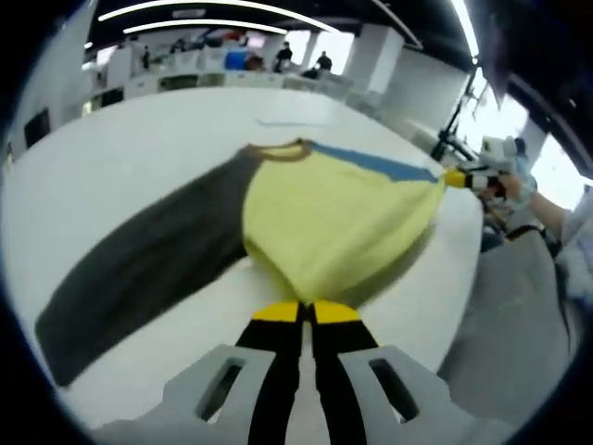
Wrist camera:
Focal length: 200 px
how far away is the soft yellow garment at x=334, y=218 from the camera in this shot It's about 24.9 centimetres away.
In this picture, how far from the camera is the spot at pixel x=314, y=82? I'd say 225.0 centimetres.
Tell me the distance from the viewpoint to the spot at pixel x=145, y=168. Looks like 23.2 centimetres.
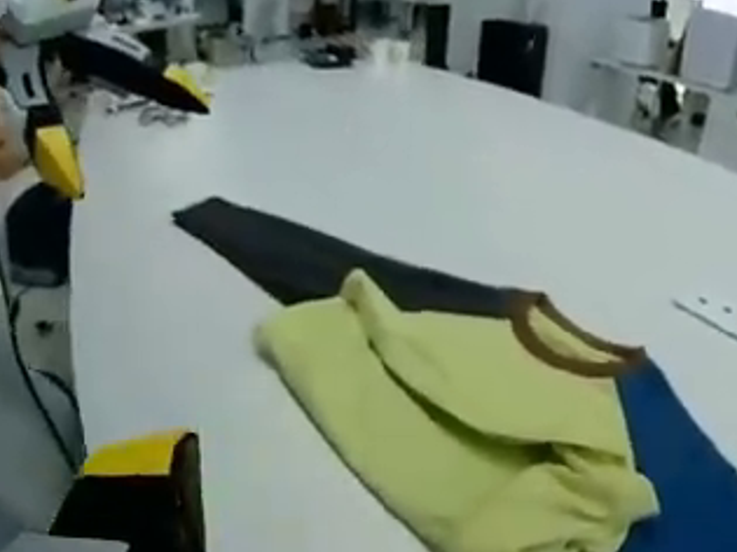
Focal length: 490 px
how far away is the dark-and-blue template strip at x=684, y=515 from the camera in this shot It's about 25.9 centimetres away.
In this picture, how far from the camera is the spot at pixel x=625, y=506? I'd say 25.4 centimetres.
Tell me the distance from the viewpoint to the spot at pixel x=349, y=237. Looks like 60.2 centimetres.
